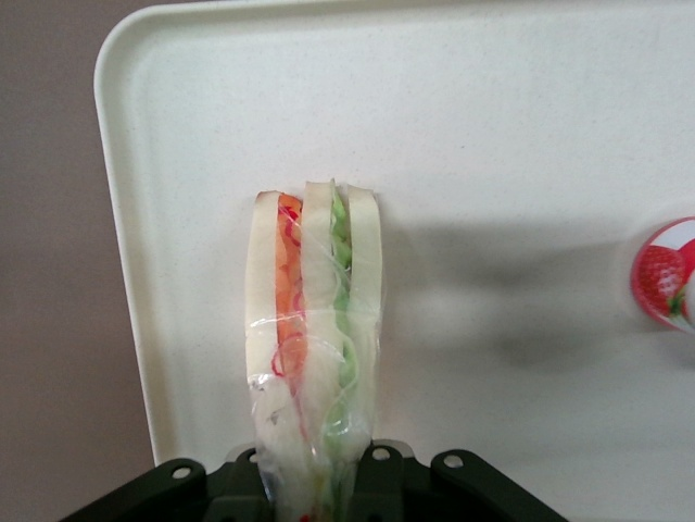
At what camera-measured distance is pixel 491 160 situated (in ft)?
0.59

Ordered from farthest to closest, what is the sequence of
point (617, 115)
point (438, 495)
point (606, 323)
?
1. point (606, 323)
2. point (617, 115)
3. point (438, 495)

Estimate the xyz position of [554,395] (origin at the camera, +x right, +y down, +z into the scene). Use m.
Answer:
(0.098, 0.062, 0.202)

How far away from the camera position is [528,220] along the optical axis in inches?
7.25

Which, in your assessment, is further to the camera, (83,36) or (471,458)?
(83,36)

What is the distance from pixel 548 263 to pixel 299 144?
0.12m

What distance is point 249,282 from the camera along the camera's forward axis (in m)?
0.15

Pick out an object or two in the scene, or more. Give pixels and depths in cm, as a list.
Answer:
- tray (521, 131): 17.6 cm
- sandwich (313, 325): 13.3 cm

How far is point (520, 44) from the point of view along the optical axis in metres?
0.17

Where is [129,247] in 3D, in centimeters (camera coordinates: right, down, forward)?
(-10.3, -0.9, 19.6)

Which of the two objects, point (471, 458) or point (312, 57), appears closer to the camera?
point (471, 458)

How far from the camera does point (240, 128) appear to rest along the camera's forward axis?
0.19 meters

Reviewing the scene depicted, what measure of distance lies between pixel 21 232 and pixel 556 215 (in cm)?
25.7

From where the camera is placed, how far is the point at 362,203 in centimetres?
17.3

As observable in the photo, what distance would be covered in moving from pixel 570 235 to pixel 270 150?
0.14 metres

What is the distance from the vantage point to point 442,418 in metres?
0.21

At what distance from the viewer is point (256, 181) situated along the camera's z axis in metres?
0.19

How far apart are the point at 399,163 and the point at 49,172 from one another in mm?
168
